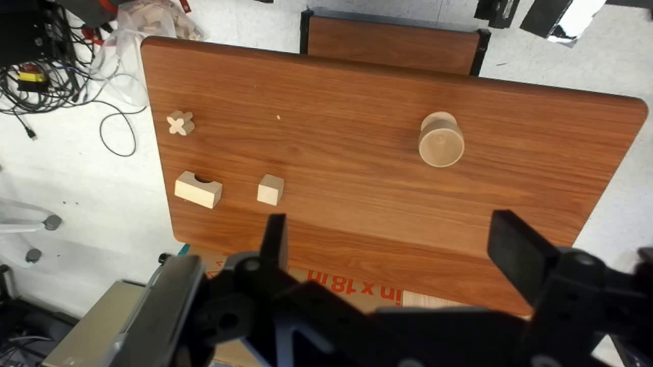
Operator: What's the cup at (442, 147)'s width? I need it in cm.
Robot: 4.6 centimetres, roughly.
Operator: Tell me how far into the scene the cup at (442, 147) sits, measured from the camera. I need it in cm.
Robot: Roughly 40.4 centimetres from the viewpoint.
